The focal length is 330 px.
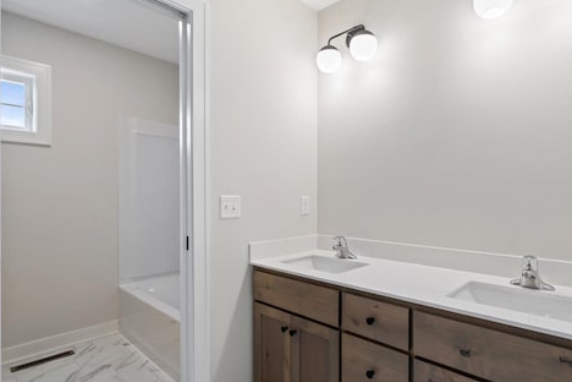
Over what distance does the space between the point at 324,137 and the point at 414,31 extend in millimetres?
839

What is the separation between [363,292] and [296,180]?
0.99m

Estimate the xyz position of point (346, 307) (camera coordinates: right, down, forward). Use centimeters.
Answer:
(27, 51, 142)

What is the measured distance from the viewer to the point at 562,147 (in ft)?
4.17

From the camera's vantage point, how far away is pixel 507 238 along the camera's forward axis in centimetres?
142

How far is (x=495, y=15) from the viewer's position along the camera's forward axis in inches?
53.8

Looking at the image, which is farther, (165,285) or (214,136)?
(165,285)

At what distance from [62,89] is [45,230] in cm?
110

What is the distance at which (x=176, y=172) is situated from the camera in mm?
3505

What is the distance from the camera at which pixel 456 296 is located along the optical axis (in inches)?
50.6

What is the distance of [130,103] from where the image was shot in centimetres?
314

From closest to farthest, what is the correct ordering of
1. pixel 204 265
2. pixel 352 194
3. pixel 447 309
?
1. pixel 447 309
2. pixel 204 265
3. pixel 352 194

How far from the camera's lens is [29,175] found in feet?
8.67

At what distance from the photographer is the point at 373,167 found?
1.97 metres

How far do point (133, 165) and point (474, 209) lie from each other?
2827 mm

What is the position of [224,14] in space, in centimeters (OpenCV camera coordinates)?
(-32, -94, 182)

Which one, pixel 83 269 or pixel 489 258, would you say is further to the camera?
pixel 83 269

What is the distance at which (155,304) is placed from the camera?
8.15ft

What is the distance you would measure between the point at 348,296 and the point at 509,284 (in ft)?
2.26

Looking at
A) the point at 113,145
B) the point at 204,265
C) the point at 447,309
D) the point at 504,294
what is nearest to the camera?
the point at 447,309

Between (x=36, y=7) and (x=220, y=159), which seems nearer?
(x=220, y=159)

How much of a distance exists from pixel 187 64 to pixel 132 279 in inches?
85.7

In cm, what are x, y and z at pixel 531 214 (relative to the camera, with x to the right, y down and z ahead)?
(109, 11, 135)
